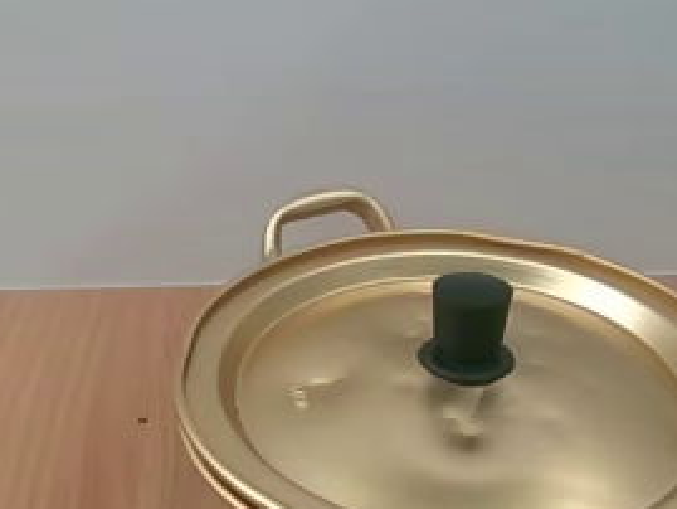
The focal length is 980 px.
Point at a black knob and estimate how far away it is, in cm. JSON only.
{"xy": [464, 351], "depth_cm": 27.7}
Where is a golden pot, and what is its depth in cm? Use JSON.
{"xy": [474, 439], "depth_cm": 25.9}
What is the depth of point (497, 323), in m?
0.27
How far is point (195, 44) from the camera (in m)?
0.44
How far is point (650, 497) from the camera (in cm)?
24.5
